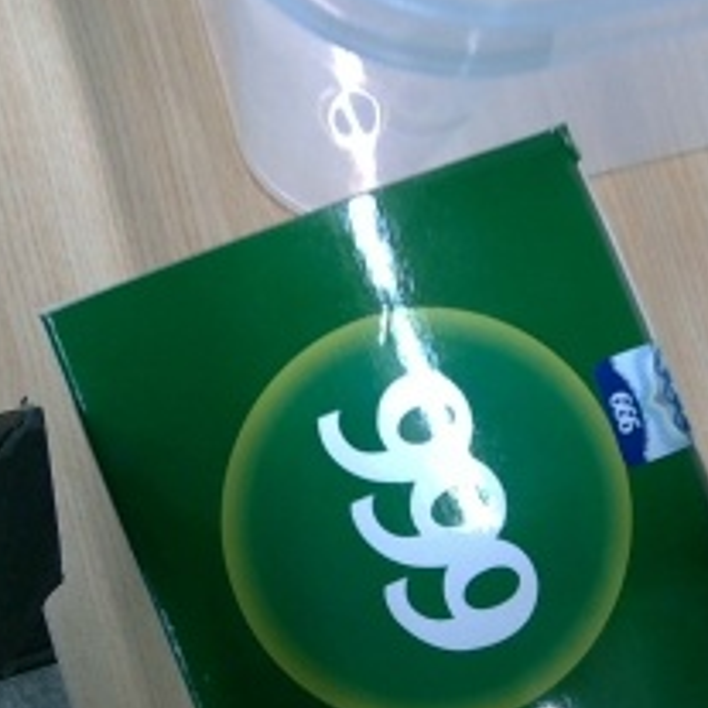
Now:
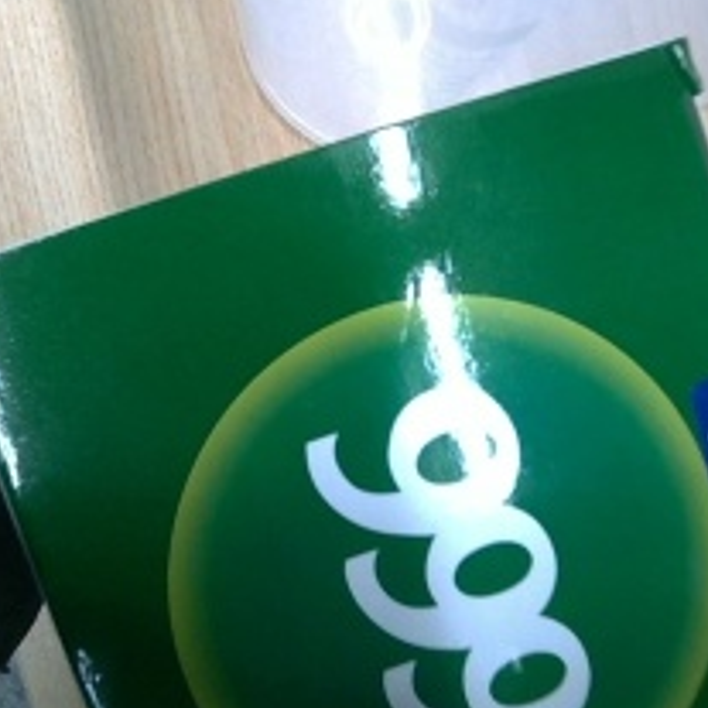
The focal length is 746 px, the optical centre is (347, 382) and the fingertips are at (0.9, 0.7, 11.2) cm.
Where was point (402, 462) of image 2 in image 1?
[387, 429]
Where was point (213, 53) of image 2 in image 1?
[213, 146]
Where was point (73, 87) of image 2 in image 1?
[98, 179]
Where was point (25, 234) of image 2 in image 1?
[64, 296]
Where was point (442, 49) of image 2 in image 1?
[398, 137]
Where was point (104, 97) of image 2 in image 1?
[124, 186]
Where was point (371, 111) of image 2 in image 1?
[341, 186]
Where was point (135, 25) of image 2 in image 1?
[147, 128]
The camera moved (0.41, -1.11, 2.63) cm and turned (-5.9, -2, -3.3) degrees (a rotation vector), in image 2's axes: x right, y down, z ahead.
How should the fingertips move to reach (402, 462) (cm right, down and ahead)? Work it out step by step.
Match in image 1: (387, 429)
Lens distortion: small
Without the rotation = (387, 429) rotated by (5.9, 2, 3.3) degrees = (413, 355)
Disparity in y = 355 - 462 = -107 px
Pixels from centre = 355 - 382 = -27 px
Depth = (focal length · move down - pixels from centre · move ahead) / disparity = (746 · (-1.11) - (-27) · 2.63) / (-107) = (-828.06 - (-71.01)) / (-107) = -757.05 / (-107) = 7.1 cm
Right of the camera = (x - centre x) · depth / focal length = (402 - 347) · 7.1 / 746 = 0.5 cm
Down from the camera = (y - centre y) · depth / focal length = (462 - 382) · 7.1 / 746 = 0.8 cm
From the fingertips = (right, down, depth) - fingertips = (0.5, 0.8, 7.1) - (0.9, 0.7, 11.2) = (-0.4, 0.1, -4.1) cm
Between the fingers? maybe
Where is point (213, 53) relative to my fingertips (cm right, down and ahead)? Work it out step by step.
Match in image 1: (213, 146)
Lens distortion: small
Without the rotation = (213, 146) rotated by (5.9, 2, 3.3) degrees = (251, 53)
Disparity in x = 251 - 213 = 38 px
Pixels from centre = 251 - 347 = -96 px
Depth = (focal length · move right - pixels from centre · move ahead) / disparity = (746 · 0.41 - (-96) · 2.63) / 38 = (305.86 - (-252.48)) / 38 = 558.34 / 38 = 14.7 cm
Right of the camera = (x - centre x) · depth / focal length = (213 - 347) · 14.7 / 746 = -2.6 cm
Down from the camera = (y - centre y) · depth / focal length = (53 - 382) · 14.7 / 746 = -6.5 cm
From the fingertips = (right, down, depth) - fingertips = (-2.6, -6.5, 14.7) - (0.9, 0.7, 11.2) = (-3.5, -7.2, 3.5) cm
Between the fingers? no
